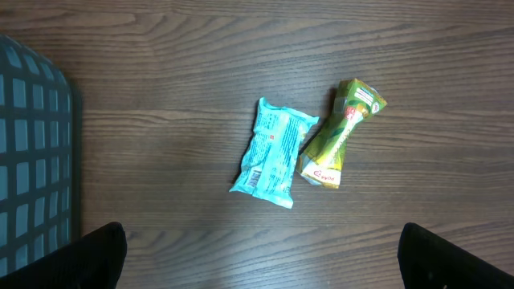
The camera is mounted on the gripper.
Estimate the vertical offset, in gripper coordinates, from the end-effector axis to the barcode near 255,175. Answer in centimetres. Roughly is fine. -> Down by 11 cm
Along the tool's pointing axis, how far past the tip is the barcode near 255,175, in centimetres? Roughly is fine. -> Approximately 21 cm
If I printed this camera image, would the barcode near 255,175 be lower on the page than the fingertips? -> No
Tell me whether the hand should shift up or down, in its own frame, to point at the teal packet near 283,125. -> Down
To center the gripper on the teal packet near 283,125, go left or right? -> Right
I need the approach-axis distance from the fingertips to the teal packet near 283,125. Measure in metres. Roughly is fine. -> Approximately 0.23 m
